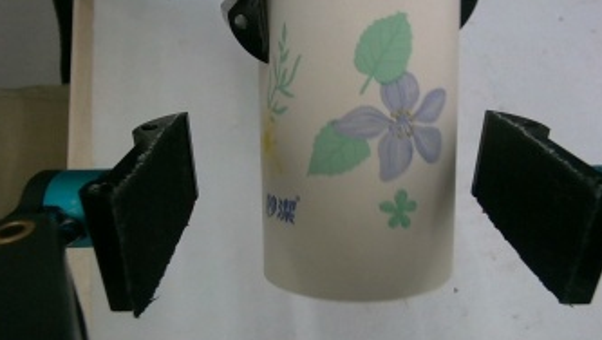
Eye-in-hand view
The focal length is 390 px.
The spot at pixel (91, 134) lies at roughly 242 mm from the camera.
The depth of the spot at pixel (170, 183) is 83 mm.
The distance from the camera to the spot at pixel (22, 28) comes out to 1008 mm.
